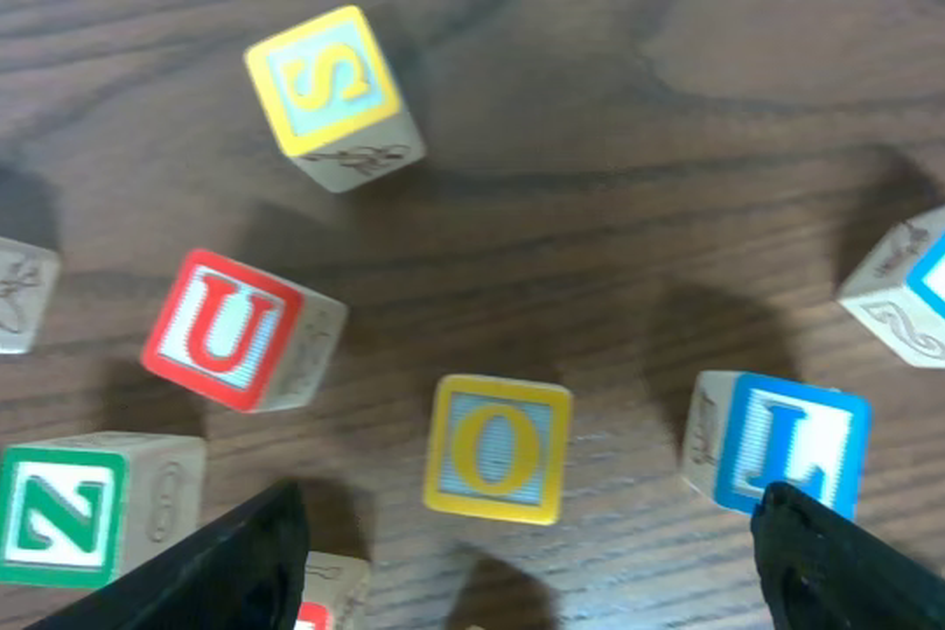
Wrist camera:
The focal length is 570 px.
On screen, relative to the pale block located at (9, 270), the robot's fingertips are lower.
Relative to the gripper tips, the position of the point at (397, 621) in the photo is lower.
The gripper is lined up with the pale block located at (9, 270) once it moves 0.135 m left and 0.018 m up.
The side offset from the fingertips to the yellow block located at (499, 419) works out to 0.005 m left.
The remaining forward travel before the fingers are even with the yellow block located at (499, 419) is 0.032 m.
